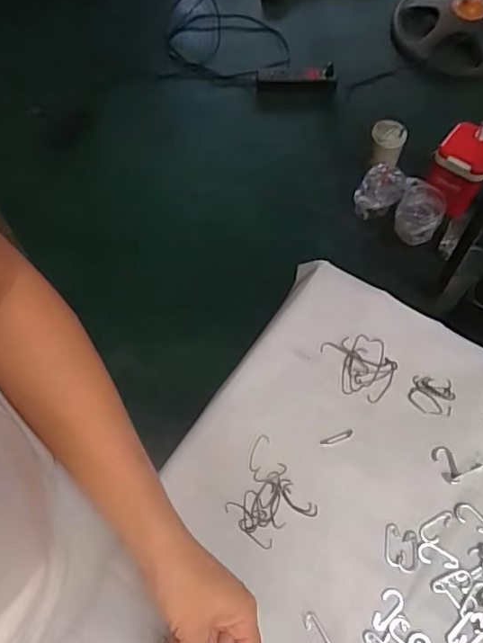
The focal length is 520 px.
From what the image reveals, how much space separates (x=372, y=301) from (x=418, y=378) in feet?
0.313

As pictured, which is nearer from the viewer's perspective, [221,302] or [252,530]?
[252,530]

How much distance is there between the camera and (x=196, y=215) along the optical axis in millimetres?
1879

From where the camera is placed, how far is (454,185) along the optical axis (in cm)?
159.9

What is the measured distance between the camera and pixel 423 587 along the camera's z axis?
41.9 cm

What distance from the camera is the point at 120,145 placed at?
185.6 cm

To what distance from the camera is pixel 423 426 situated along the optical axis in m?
0.495

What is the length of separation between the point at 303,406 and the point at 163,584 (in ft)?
0.774

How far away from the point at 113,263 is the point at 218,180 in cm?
53.3

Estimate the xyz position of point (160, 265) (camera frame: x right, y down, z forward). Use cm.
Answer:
(-30.1, -19.1, 200.1)

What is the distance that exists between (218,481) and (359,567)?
149 millimetres

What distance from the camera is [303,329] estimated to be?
540mm

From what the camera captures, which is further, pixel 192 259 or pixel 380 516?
pixel 192 259

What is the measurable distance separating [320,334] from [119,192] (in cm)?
152.0

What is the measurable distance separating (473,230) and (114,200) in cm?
118.4

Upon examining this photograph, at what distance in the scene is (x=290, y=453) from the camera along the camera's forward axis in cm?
48.1

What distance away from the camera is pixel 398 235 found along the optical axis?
1.608m

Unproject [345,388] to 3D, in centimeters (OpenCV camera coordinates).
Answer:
(10.5, 7.0, 51.8)

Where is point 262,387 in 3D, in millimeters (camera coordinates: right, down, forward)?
(21, 68, 513)

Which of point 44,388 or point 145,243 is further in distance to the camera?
point 145,243

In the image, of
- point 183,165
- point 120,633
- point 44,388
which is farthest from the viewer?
point 183,165

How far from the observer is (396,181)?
4.985 ft

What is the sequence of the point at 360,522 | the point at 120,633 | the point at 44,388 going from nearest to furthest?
the point at 44,388
the point at 120,633
the point at 360,522
